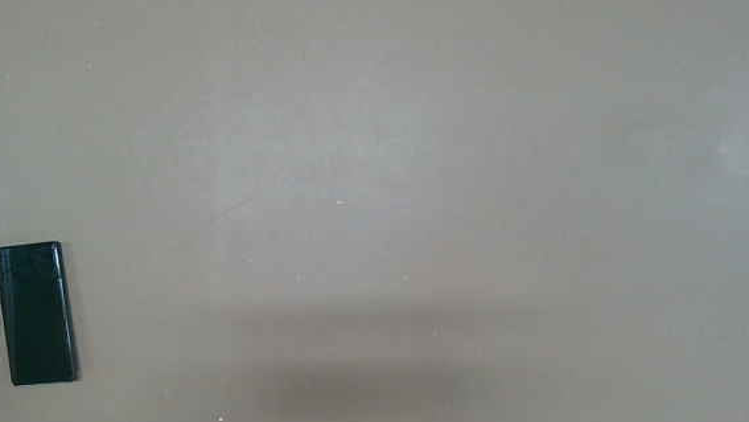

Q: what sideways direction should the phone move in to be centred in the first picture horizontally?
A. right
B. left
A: A
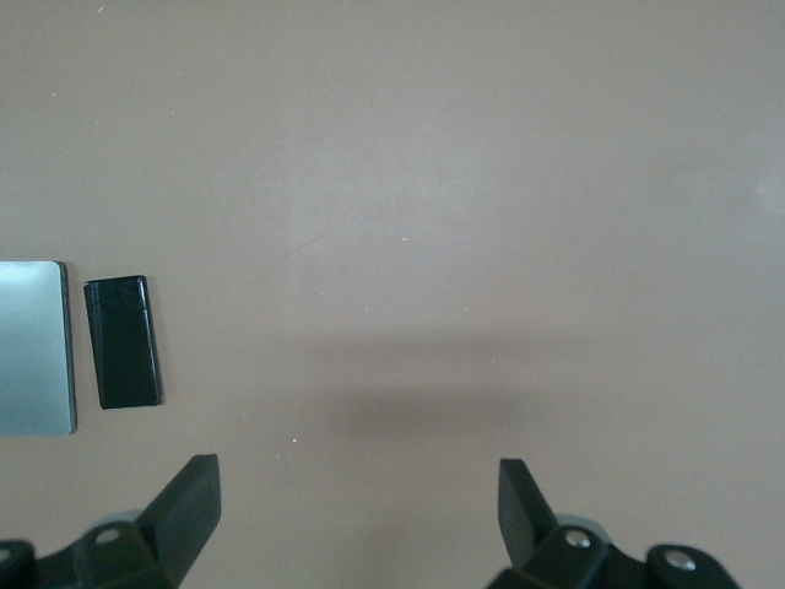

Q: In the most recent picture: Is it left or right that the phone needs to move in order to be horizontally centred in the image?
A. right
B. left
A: A
